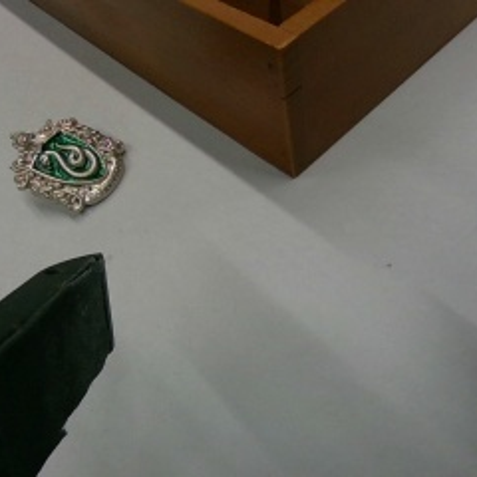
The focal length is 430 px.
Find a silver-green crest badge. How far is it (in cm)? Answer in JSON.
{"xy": [66, 165], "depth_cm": 14.9}
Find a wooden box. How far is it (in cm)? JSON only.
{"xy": [281, 66], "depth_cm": 10.8}
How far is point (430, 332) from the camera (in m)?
0.115
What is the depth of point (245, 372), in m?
0.115
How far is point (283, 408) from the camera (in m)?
0.109
